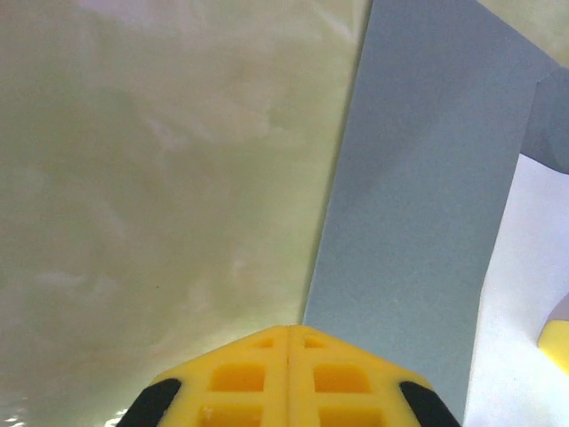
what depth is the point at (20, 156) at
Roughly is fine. 79 mm
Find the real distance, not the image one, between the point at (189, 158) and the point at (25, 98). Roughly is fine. 39 mm
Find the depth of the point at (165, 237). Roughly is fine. 94 mm
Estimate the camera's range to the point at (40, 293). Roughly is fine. 83 mm
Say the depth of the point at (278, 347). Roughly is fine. 78 mm
